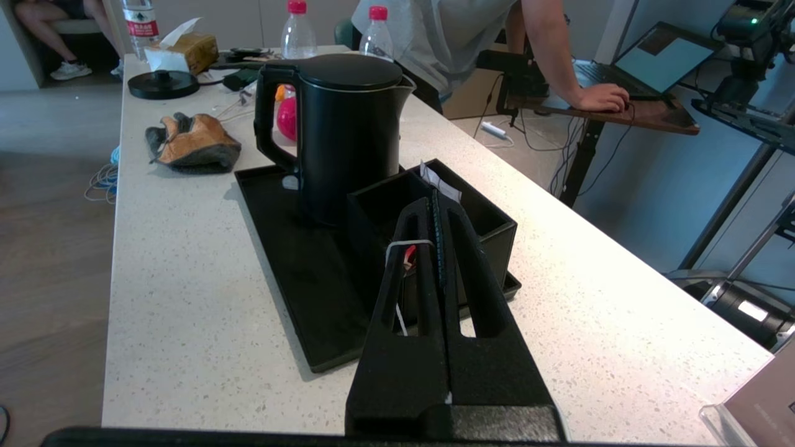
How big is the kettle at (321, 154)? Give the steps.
Physical size ≈ 21.4 cm
Endpoints: (308, 218), (343, 54)
Apparent size = √((343 − 308)² + (218 − 54)²) = 168 px
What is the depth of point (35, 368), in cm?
127.6
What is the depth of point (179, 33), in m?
0.92
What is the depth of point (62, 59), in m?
3.43
